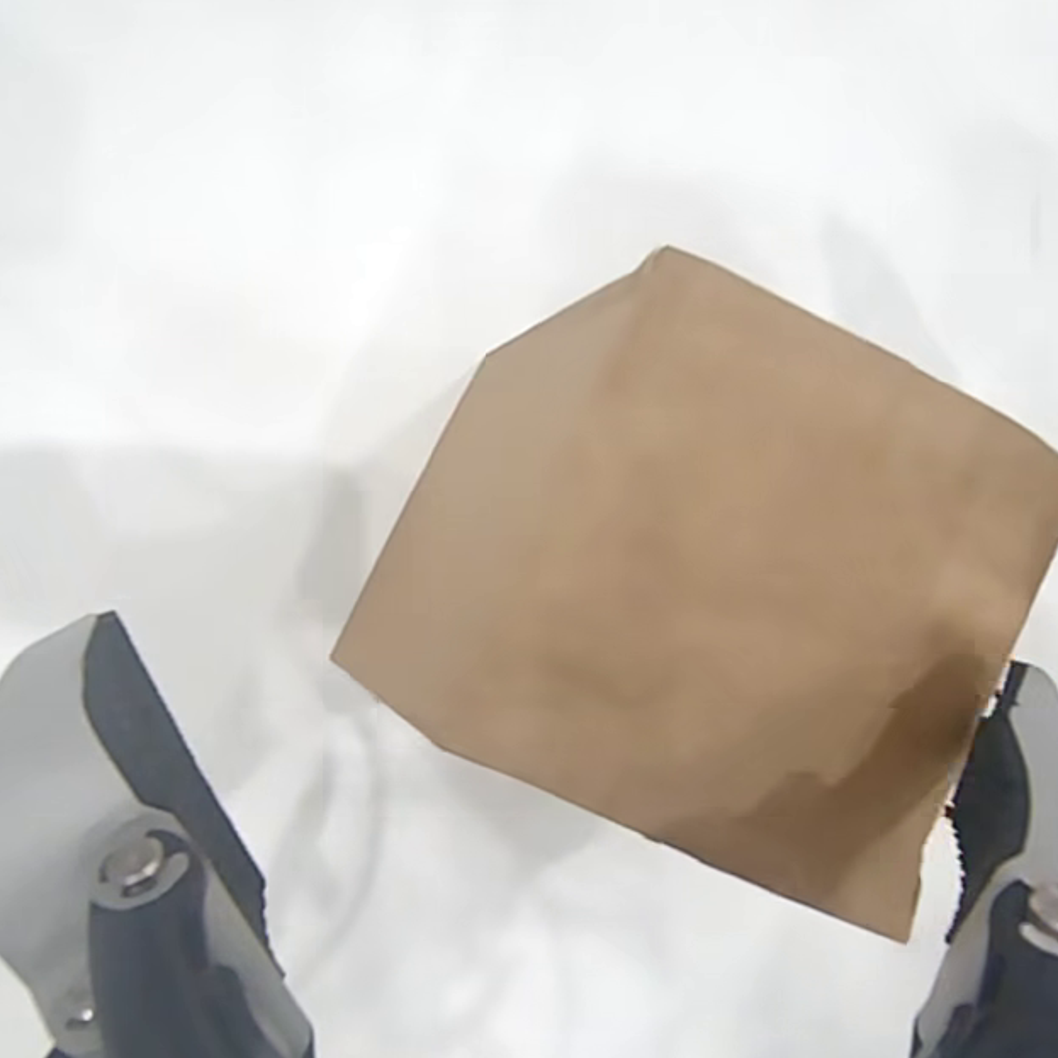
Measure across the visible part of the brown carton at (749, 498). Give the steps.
True size ≈ 7.6 cm
Opposite edges: (609, 819), (827, 321)
Size in the image = √((827 − 609)² + (819 − 321)²) = 544 px
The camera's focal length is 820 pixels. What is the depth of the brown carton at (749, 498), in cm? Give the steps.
Depth = focal length × true size / size in the image = 820 × 7.6 / 544 = 11.5 cm
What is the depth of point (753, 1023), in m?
0.248
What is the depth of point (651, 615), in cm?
11.2
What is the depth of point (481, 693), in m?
0.109
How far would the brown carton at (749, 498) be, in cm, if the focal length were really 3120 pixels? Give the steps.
Depth = focal length × true size / size in the image = 3120 × 7.6 / 544 = 43.6 cm
